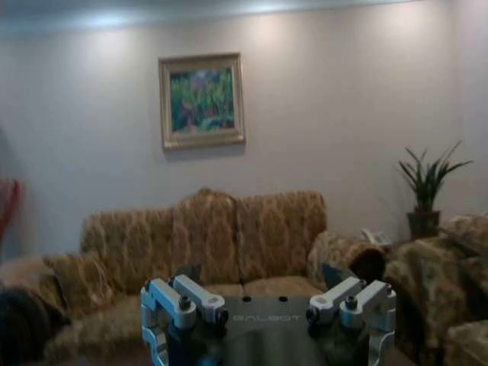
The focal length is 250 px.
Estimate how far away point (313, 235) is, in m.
1.99
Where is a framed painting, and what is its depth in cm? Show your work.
Pixel: (202, 101)
Endpoints: (160, 104), (242, 99)
Size in pixels = √((242 − 160)² + (104 − 99)²) = 82 px
Real size ≈ 77.4 cm
Depth = focal length × real size / size in pixels = 250 × 77.4 / 82 = 236.0 cm
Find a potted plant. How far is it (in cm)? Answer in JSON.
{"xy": [428, 187], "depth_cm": 211.2}
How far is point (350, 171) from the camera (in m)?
2.37
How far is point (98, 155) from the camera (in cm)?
230.2
